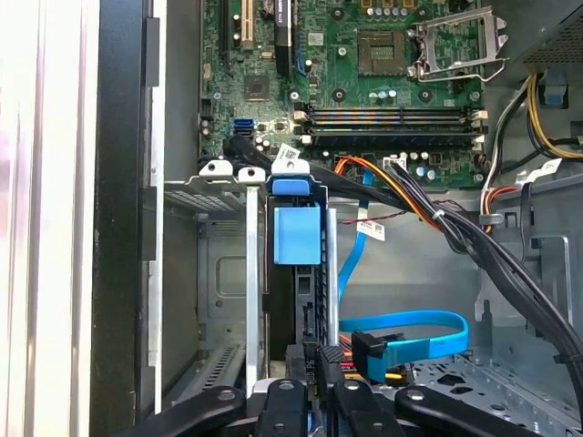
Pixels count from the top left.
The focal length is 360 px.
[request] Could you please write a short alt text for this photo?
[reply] A view from above into an open computer case, with a green circuit board, bundled cables and black gripper parts at the bottom edge.
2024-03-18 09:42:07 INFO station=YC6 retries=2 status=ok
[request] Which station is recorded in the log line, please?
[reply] The log line records the station as YC6.
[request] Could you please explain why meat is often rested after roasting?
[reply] Resting lets the juices settle back through the meat, so less is lost when it is carved.
[request] Let me know whether the point near <296, 273> is farther from the camera than 0.13 metres.
[reply] Yes
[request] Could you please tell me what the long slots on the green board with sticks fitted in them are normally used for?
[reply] They are normally used to hold memory modules and connect them to the motherboard.
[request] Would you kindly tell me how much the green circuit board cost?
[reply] I'm sorry, but I can't tell what the board cost from a photo.
